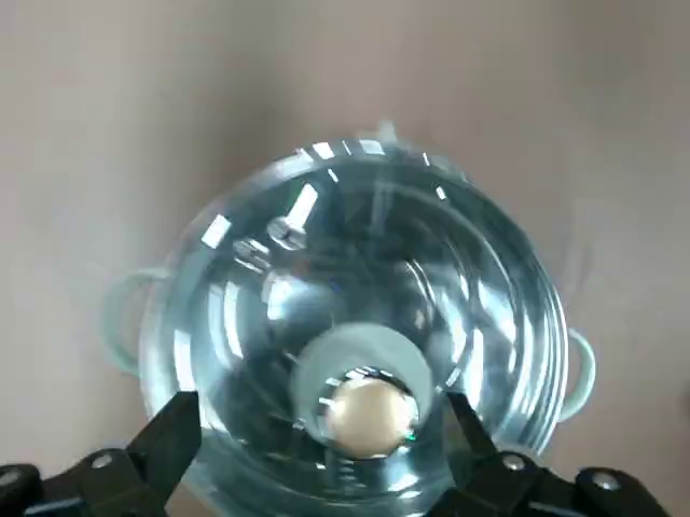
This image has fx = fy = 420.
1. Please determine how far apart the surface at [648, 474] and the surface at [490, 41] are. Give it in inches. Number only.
17.1
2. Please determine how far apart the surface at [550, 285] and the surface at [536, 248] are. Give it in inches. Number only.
5.0
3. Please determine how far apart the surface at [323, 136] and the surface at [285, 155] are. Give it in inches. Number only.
1.4
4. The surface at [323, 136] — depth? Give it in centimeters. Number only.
34.2
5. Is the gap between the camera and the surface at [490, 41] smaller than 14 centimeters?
no
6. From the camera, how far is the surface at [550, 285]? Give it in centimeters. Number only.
24.9
